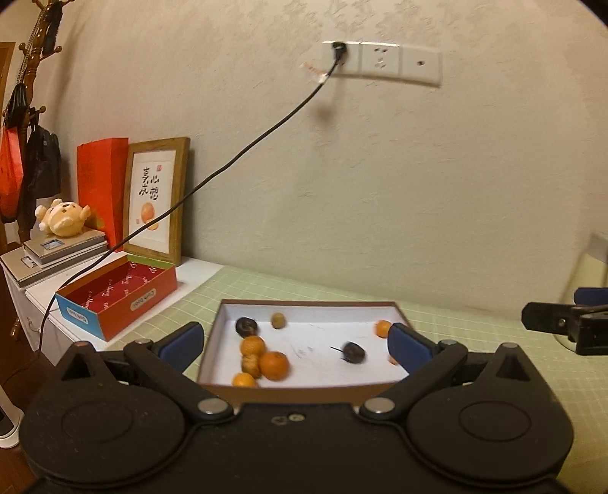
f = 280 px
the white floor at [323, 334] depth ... 494 mm
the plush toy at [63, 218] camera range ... 656 mm
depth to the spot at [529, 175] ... 452 mm
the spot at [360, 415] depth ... 59 mm
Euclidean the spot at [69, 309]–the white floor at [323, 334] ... 495 mm
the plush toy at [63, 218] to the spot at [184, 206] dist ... 427 mm
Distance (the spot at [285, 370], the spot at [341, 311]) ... 184 mm
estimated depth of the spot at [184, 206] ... 763 mm
